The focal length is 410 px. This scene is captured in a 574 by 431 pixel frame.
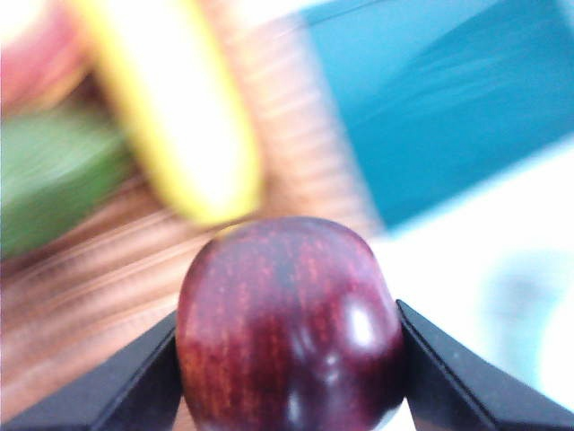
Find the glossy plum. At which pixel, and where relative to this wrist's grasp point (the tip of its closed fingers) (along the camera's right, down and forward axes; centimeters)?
(289, 328), offset (-0.2, -0.3, -2.8)

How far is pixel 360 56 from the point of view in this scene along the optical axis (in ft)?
0.960

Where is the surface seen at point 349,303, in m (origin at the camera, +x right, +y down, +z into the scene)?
(0.014, 0.022, 0.101)

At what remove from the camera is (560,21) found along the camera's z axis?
1.112ft

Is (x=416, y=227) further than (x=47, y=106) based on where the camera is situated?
Yes

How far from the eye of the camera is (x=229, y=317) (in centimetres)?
9.9

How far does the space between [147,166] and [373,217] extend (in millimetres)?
149

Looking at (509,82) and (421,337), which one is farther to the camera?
(509,82)

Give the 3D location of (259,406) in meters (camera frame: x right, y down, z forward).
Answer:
(-0.008, 0.044, 0.094)

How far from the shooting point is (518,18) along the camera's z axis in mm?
330

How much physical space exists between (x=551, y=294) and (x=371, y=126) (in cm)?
18.2

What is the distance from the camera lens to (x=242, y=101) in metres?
0.215

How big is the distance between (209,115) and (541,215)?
0.256 m

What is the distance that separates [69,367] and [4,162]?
11.3 centimetres

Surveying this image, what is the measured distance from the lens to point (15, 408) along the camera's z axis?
211mm

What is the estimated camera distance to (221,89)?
0.217 m

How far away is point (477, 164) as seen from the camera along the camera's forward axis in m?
0.302

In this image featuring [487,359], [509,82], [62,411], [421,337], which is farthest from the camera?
[509,82]
